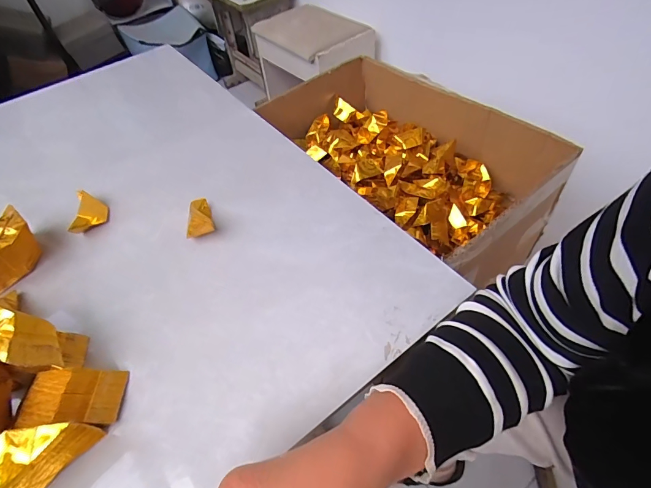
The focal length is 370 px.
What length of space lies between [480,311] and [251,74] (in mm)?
1537

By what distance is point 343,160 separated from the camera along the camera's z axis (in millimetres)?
624

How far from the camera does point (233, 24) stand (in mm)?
1562

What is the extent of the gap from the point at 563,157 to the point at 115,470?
64.2 centimetres

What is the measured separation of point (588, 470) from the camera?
0.279m

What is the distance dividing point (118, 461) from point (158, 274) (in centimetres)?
17.7

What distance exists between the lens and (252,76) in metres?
1.579

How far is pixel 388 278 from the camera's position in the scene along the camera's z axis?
1.252 feet

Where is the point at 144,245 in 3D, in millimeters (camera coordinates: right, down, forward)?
(-211, 2, 430)

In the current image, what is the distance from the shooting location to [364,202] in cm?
44.7

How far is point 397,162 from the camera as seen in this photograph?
2.078 feet

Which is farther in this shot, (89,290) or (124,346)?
(89,290)

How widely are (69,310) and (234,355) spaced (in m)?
0.187

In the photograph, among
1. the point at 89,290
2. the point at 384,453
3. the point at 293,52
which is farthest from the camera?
the point at 293,52

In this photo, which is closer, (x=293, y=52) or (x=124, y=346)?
(x=124, y=346)

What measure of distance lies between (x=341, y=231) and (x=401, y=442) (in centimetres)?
24.1

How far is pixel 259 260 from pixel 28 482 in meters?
0.252

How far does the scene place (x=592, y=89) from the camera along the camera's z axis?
29.78 inches

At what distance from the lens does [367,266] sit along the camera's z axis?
395 mm

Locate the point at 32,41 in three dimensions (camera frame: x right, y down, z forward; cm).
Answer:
(-116.8, -80.7, 147.1)

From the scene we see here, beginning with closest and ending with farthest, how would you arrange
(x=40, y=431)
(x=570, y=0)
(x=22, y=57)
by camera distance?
1. (x=40, y=431)
2. (x=570, y=0)
3. (x=22, y=57)

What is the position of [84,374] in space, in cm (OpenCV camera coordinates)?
(-20.4, 11.0, 31.3)

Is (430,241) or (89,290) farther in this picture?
(430,241)
